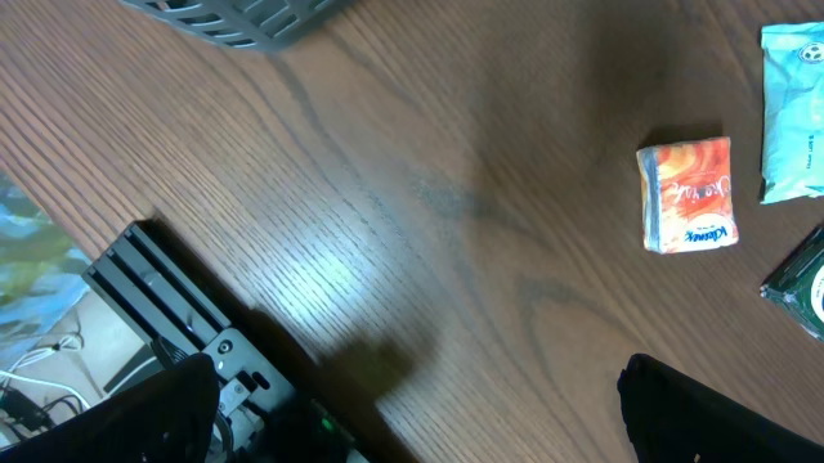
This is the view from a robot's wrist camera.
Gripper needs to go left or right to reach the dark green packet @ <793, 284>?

Right.

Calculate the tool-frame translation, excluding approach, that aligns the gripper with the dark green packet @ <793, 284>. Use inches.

Go 10.3 inches right and 3.4 inches down.

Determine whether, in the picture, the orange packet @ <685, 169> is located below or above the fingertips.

In the picture, the orange packet @ <685, 169> is above the fingertips.

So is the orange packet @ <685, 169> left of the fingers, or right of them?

Right for the orange packet @ <685, 169>.

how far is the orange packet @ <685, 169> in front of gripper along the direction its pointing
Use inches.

Something like 7.5 inches.

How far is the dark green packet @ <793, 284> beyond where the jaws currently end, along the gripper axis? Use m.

0.171 metres along the approach axis.

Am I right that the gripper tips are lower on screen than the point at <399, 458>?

No.

